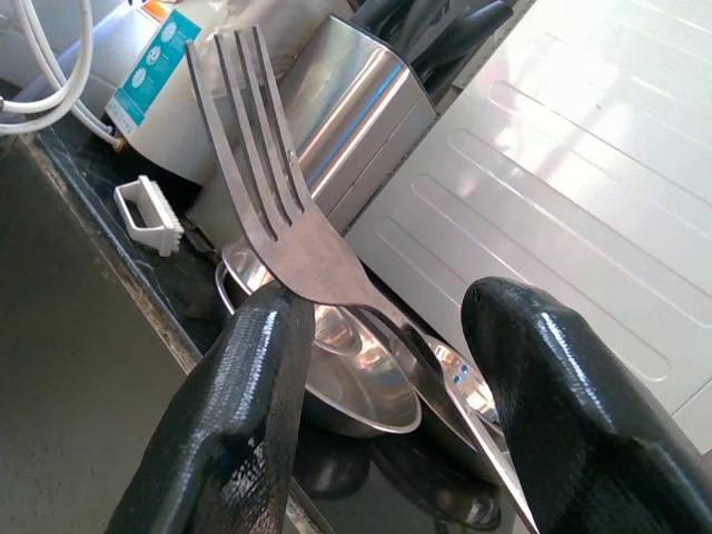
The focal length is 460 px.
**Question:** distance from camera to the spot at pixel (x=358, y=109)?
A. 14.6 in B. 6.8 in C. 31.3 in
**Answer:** A

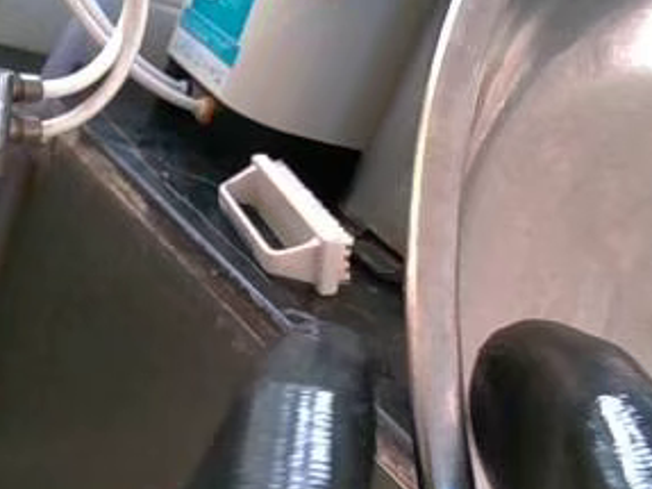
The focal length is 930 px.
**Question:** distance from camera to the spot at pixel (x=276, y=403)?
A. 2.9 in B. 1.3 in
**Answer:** A

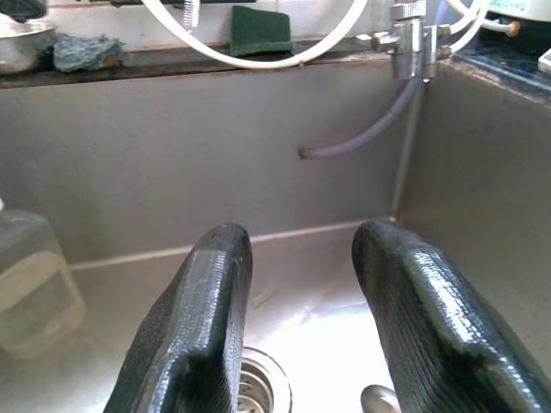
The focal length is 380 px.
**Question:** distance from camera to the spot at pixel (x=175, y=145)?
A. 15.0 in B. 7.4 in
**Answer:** A

